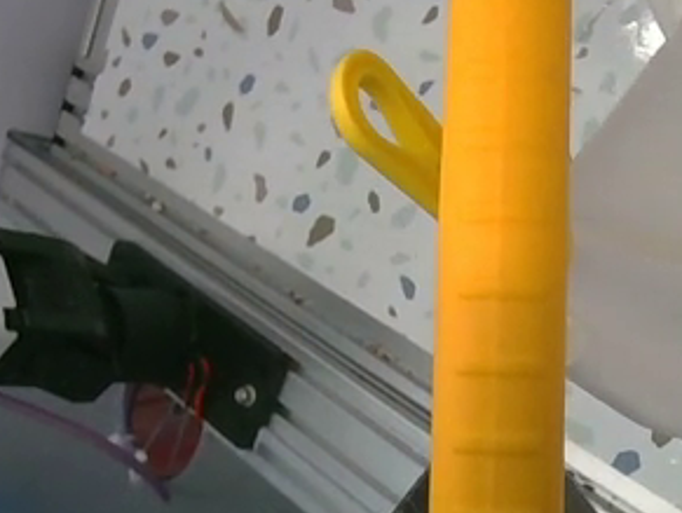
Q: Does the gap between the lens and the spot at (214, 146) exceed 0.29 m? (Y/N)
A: Y
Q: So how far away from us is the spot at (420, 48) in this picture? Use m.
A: 0.544
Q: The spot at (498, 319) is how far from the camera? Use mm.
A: 73
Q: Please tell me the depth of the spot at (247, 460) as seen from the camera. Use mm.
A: 610
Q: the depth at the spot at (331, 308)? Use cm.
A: 57.4
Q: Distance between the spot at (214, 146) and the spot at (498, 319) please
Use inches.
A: 24.0
